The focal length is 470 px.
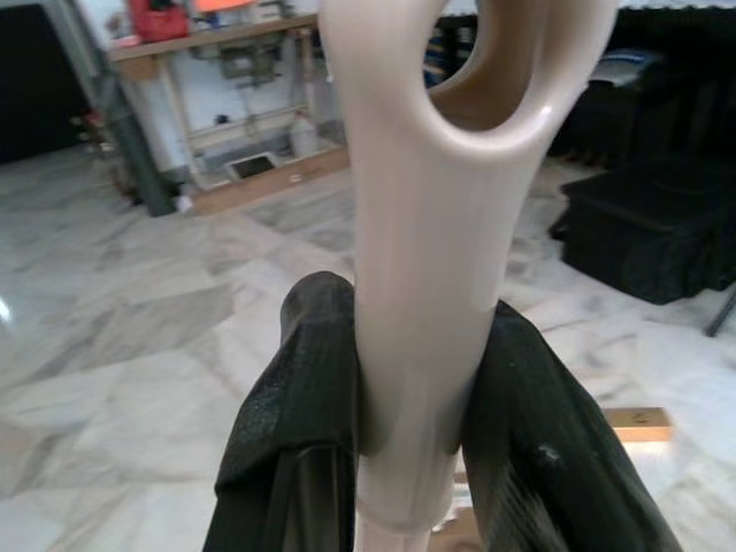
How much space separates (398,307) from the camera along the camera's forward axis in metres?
0.063

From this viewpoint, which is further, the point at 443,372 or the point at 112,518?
the point at 112,518

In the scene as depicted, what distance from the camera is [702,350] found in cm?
104.7

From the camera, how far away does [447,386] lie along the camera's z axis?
0.237ft

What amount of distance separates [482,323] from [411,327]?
11mm

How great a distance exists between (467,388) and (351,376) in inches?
0.75

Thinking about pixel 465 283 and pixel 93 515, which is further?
pixel 93 515

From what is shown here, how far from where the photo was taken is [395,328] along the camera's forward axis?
0.065 metres

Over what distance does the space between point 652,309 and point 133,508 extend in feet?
4.090

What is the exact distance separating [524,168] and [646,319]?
1272 millimetres

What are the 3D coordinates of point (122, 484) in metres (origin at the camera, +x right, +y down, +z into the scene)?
(-0.514, 0.428, 0.957)

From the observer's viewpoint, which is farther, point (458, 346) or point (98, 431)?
point (98, 431)

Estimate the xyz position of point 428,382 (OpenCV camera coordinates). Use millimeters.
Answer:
(8, 16, 71)

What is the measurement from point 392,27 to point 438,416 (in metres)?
0.059

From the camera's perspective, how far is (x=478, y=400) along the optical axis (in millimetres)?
76

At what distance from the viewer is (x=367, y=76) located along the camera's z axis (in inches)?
2.78

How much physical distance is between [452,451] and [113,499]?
1083 millimetres

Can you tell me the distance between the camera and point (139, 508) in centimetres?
90.8

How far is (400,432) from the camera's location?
7.8 cm

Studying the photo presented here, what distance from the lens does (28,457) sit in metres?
1.052

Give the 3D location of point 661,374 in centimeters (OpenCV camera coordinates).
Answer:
(61.2, 21.2, 100.4)
